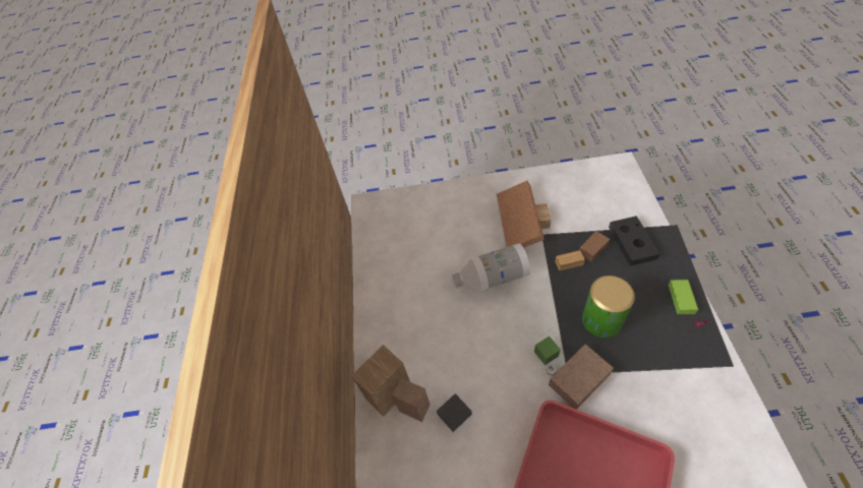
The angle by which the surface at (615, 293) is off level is 0 deg.
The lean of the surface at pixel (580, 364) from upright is 90 deg.
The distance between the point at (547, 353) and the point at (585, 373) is 7.4 cm.
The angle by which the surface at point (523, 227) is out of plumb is 64 deg.
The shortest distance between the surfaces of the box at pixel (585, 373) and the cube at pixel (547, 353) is 2.4 cm.
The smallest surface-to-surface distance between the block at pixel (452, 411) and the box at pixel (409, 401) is 1.9 cm.
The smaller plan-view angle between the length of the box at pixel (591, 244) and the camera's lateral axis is 44 deg.
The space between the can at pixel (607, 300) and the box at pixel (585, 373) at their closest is 4.1 cm.
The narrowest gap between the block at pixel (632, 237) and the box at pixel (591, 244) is 2.1 cm.
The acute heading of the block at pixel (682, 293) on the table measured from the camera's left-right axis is 89 deg.
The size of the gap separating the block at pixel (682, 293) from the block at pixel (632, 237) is 6.2 cm.
